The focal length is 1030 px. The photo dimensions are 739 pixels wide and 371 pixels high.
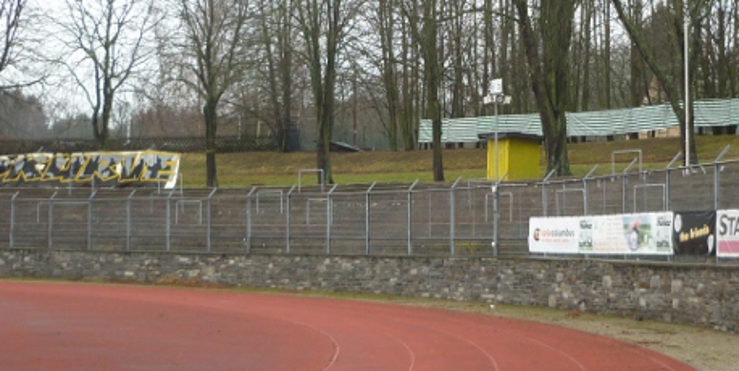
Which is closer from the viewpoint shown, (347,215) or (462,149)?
(347,215)

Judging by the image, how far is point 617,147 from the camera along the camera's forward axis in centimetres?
5075

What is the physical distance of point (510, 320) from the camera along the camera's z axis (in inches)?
968

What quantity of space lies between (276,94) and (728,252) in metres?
38.4

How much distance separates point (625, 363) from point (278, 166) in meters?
42.5

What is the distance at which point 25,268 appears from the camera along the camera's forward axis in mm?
41617

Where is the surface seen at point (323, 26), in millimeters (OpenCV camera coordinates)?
(-2005, -7095, 46770)

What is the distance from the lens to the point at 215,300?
1217 inches

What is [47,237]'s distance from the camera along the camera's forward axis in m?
42.1

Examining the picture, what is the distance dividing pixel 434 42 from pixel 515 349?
2842 centimetres

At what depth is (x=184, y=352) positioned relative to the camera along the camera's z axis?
1826 cm

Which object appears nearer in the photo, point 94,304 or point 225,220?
point 94,304

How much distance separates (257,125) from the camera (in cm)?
6922

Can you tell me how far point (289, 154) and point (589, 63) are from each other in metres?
18.3

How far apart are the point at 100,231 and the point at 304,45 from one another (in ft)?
41.7

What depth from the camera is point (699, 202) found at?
21.8 m

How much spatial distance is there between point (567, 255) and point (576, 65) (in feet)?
101

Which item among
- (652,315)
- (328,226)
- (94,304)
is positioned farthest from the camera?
(328,226)

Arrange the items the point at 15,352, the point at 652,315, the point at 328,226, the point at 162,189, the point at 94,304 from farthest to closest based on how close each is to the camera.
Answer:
1. the point at 162,189
2. the point at 328,226
3. the point at 94,304
4. the point at 652,315
5. the point at 15,352

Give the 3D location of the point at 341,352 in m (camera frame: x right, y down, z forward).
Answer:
(-0.50, 2.98, 18.43)

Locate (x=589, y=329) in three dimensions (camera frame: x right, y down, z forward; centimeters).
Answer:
(475, 312, 2180)

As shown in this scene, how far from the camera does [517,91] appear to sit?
57.9 meters
